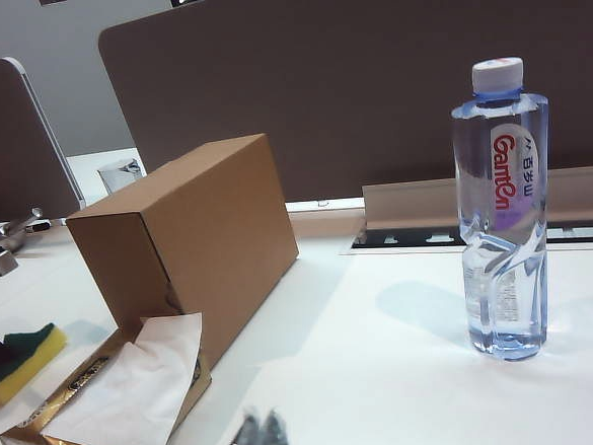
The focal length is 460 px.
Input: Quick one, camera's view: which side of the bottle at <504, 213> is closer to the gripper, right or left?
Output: left
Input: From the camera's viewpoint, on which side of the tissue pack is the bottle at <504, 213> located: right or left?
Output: right
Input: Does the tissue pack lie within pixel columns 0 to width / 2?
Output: yes
